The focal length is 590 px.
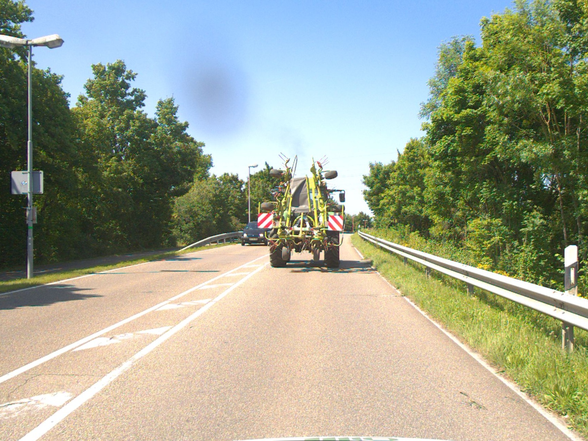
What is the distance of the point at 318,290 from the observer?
13079mm

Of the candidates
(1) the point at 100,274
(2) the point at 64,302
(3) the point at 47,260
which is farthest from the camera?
(3) the point at 47,260

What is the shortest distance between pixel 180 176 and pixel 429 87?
19.3 meters

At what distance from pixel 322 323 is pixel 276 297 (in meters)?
3.01

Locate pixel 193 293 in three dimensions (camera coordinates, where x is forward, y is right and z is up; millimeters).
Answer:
(12448, -2081, -1437)

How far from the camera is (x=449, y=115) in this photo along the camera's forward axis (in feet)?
68.4

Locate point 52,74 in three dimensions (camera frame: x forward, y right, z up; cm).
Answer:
(2396, -959, 552)

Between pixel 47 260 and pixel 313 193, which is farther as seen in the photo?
pixel 47 260

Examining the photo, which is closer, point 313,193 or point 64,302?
point 64,302

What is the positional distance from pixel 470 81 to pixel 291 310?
549 inches

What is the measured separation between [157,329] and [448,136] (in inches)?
655

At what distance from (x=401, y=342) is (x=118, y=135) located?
34937 mm

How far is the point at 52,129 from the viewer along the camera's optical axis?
2289cm

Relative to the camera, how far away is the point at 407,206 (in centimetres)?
4857

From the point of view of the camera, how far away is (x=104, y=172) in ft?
107

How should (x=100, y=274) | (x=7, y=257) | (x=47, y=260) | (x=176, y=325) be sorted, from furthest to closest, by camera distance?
(x=47, y=260) → (x=7, y=257) → (x=100, y=274) → (x=176, y=325)

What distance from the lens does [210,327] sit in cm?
840

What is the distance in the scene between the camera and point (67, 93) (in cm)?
2505

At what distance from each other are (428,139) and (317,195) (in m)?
7.50

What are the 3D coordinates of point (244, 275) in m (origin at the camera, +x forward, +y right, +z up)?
(16.40, -1.36, -1.44)

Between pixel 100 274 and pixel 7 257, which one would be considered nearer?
pixel 100 274

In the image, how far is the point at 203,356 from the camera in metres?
6.74

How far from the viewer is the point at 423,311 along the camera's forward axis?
995 cm
